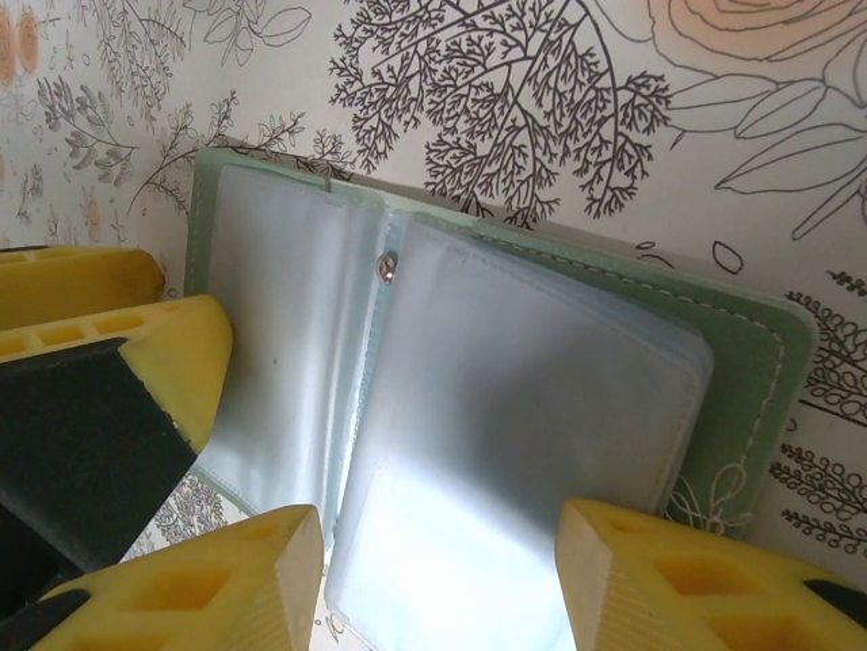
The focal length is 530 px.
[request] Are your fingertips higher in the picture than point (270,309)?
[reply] No.
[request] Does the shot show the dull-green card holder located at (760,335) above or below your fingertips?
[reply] Above.
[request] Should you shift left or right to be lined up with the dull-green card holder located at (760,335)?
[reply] Right.
